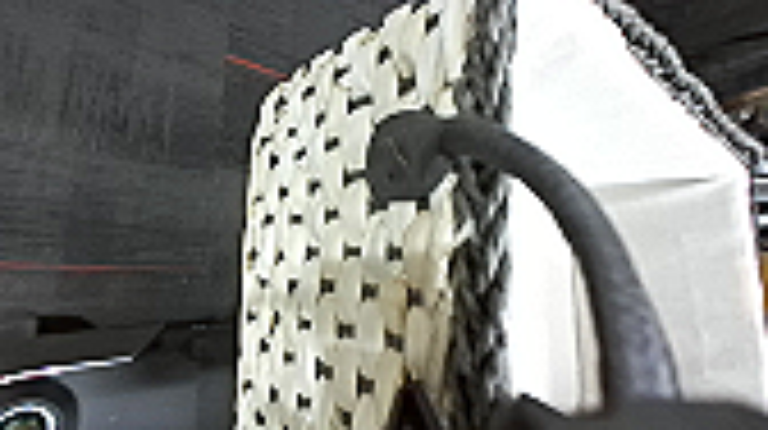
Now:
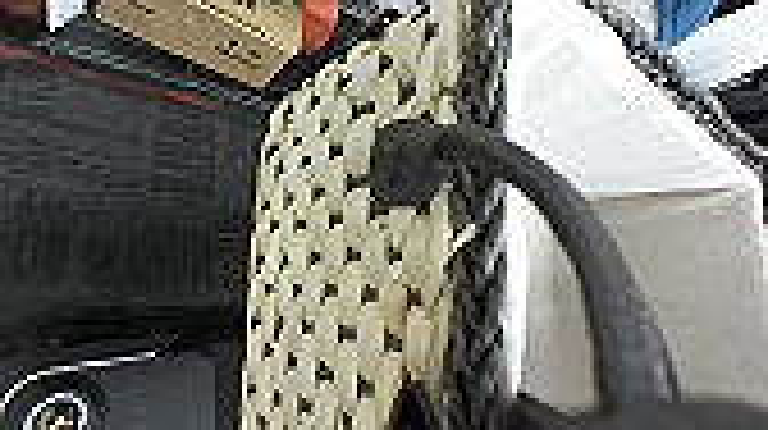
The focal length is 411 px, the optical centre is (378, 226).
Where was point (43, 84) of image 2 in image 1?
out of view
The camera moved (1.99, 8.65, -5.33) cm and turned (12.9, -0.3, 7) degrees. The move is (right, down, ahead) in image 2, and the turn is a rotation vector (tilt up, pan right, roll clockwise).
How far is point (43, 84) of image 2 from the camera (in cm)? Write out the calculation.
In image 1: out of view, so can't triangulate
Estimated depth ≈ 71.9 cm
